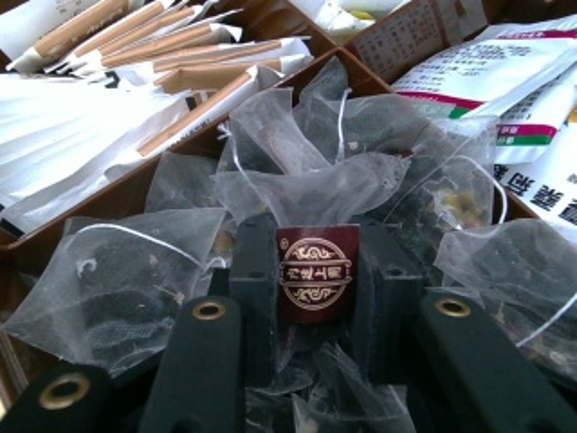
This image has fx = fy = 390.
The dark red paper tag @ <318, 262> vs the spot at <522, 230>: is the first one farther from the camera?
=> No
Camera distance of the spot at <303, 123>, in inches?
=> Around 4.7in
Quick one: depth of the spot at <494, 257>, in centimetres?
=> Around 10.0cm
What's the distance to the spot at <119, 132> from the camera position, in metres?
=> Around 0.117m
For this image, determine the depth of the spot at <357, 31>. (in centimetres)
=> Around 14.4cm
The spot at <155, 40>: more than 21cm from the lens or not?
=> No
